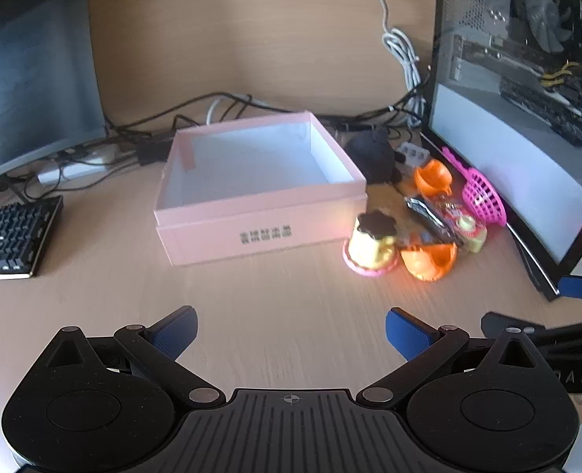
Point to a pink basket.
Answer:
(483, 199)

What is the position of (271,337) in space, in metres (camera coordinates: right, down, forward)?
(-0.015, 0.081, 0.226)

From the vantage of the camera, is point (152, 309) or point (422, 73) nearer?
point (152, 309)

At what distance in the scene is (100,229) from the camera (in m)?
0.334

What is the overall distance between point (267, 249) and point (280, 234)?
0.068 feet

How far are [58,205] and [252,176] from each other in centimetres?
29.3

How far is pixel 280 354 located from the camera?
0.705 ft

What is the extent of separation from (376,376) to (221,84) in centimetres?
48.0

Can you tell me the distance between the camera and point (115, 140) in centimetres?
46.7

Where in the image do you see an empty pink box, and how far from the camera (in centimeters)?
(258, 214), 26.1 centimeters

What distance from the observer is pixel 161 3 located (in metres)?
0.332

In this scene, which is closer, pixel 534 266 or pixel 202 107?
pixel 534 266

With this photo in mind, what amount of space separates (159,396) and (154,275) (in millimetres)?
246

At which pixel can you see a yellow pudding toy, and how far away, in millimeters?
(373,246), 252 millimeters

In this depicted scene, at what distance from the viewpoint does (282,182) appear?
14.95 inches

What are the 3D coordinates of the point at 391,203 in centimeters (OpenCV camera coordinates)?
(10.9, -3.6, 31.0)

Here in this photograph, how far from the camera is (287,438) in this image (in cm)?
4.7

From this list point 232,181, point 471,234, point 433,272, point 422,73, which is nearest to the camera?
point 433,272

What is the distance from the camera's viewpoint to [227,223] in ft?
0.849

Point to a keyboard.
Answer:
(10, 238)

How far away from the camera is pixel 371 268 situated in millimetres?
265
